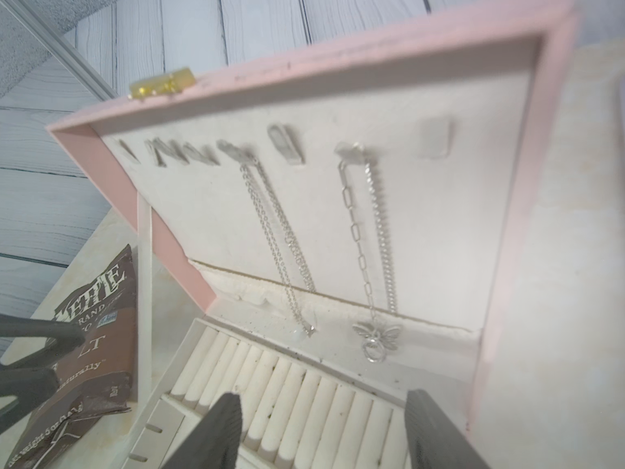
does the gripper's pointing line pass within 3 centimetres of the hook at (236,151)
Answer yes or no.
No
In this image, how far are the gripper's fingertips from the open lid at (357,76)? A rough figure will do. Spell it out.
Ten centimetres
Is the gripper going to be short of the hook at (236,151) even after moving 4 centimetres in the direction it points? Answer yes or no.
Yes
